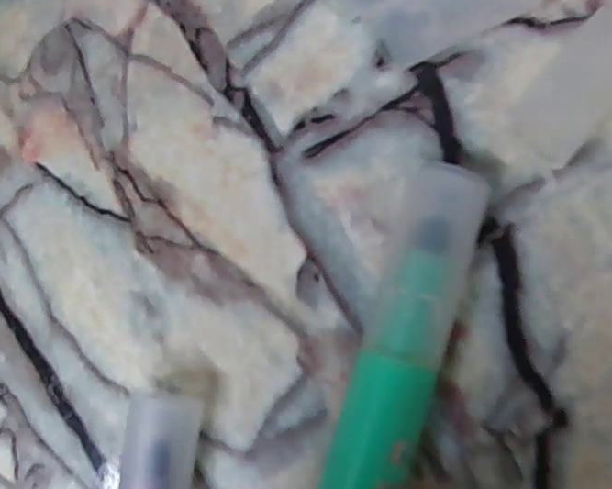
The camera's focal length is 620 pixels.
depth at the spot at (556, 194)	0.114 metres
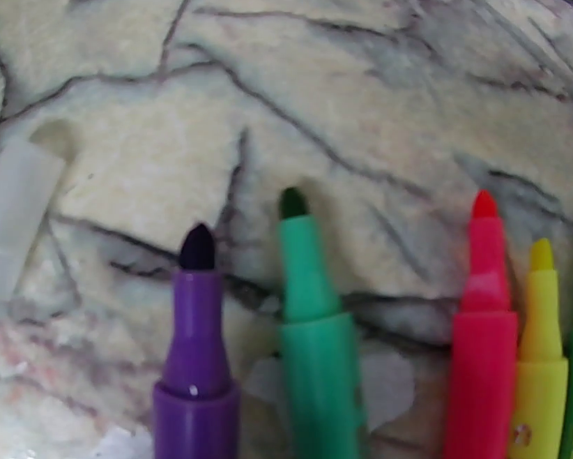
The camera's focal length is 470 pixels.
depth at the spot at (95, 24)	0.109 metres
